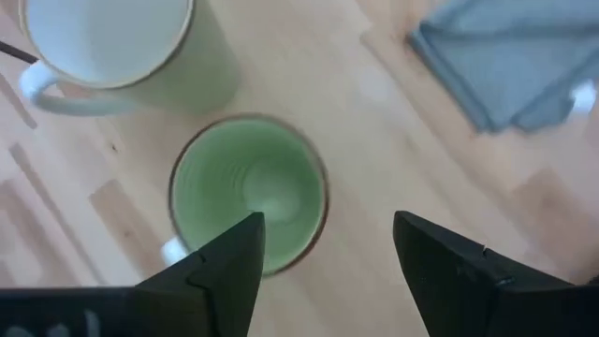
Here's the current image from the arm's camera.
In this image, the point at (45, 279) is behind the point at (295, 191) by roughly 7.1 cm.
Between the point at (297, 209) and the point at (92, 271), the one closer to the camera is the point at (297, 209).
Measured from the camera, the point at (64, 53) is 15.8 cm away.
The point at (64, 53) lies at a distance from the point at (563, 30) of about 38.9 cm.
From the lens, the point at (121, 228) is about 32.6 cm away.
